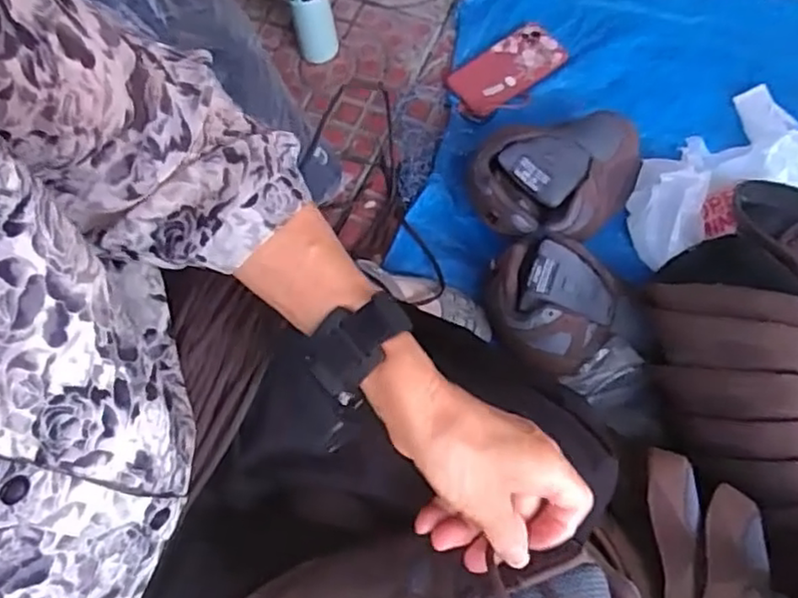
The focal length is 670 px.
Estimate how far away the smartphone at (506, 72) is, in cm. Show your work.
Edge pixels: (458, 102), (554, 38)
Real size parallel to the image plane ≈ 16.1 cm
Size in pixels = sqrt((554 - 458)^2 + (102 - 38)^2) = 115 px
Depth = focal length * real size / size in pixels = 670 * 16.1 / 115 = 93.8 cm
